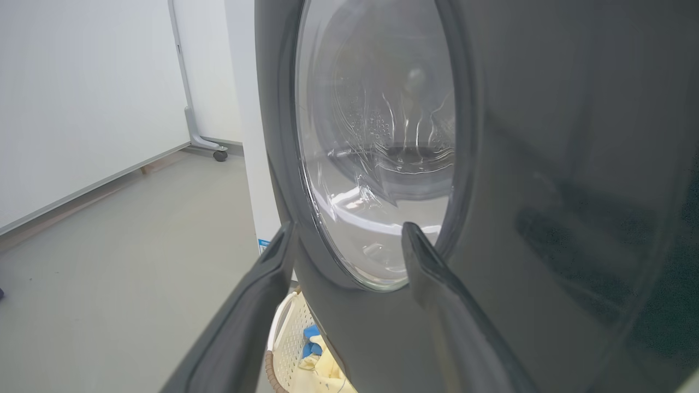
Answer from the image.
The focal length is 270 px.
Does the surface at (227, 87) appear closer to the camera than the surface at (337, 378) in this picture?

no

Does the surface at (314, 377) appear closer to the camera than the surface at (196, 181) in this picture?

yes

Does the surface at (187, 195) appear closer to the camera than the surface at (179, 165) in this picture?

yes

